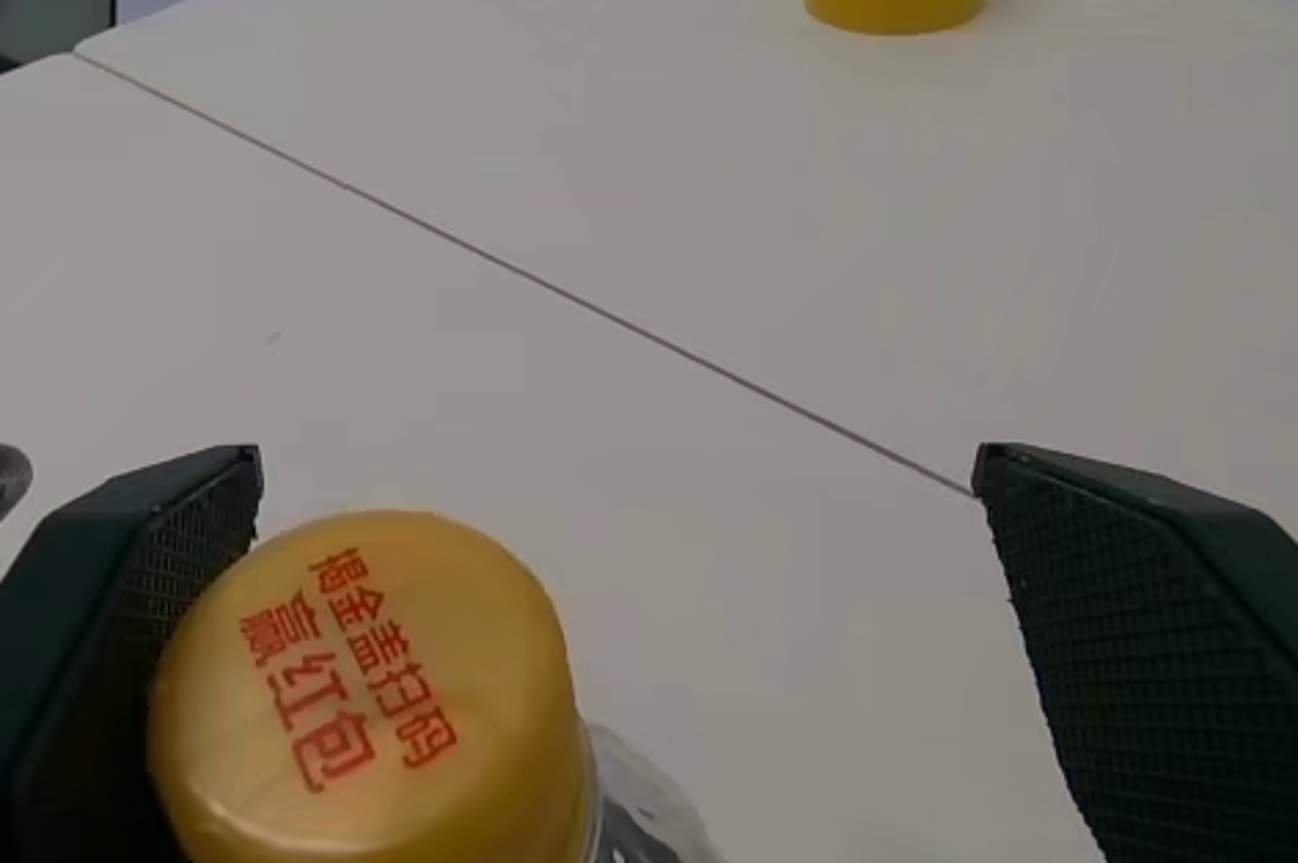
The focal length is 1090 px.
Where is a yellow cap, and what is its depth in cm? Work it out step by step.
Pixel: (372, 768)
Opposite edges: (165, 805), (576, 716)
Size in the image = √((576 - 165)² + (805 - 716)²) = 421 px
Physical size ≈ 2.7 cm
Distance = focal length × physical size / size in the image = 1090 × 2.7 / 421 = 7.0 cm
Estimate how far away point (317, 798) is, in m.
0.066
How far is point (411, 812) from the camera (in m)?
0.065
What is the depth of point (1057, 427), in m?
0.292
